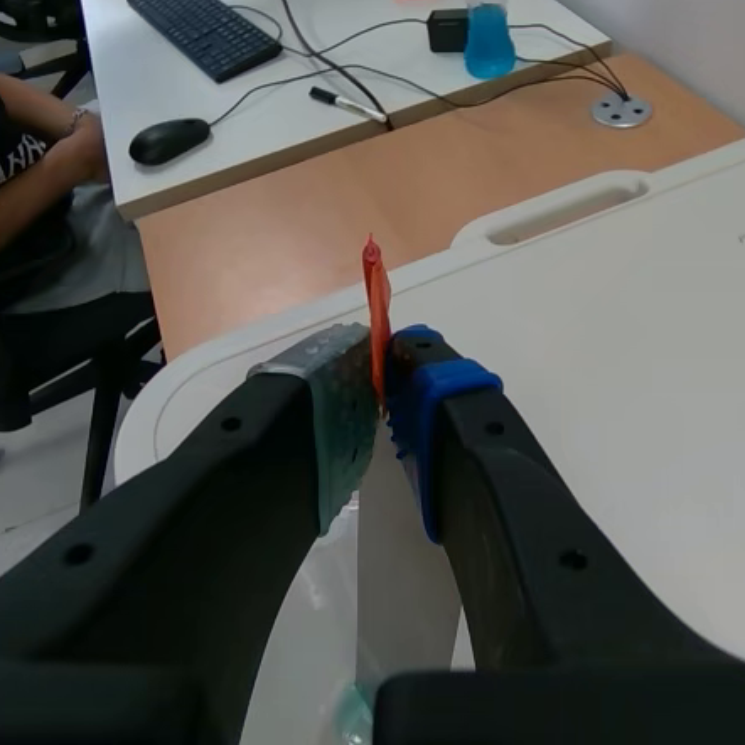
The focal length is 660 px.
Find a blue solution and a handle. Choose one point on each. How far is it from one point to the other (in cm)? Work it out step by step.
Blue solution: pixel (491, 49), depth ≈ 84.9 cm
Handle: pixel (516, 223), depth ≈ 39.3 cm
Difference across the image ≈ 30.4 cm
Depth difference = 84.9 − 39.3 = 45.6 cm
Distance = √(difference across the image² + depth difference²) = √(30.4² + 45.6²) = 54.8 cm
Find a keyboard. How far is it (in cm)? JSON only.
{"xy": [206, 29], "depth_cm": 100.3}
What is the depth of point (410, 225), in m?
0.71
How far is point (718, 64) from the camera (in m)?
0.76
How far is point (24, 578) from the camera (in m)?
0.06
